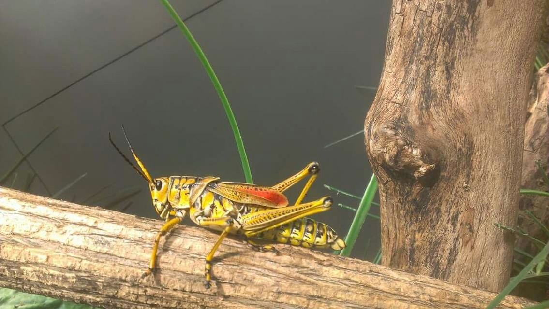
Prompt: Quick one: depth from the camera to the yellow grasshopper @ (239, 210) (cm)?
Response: 16.3 centimetres

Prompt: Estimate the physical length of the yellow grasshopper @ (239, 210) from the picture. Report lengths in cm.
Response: 8.0 centimetres

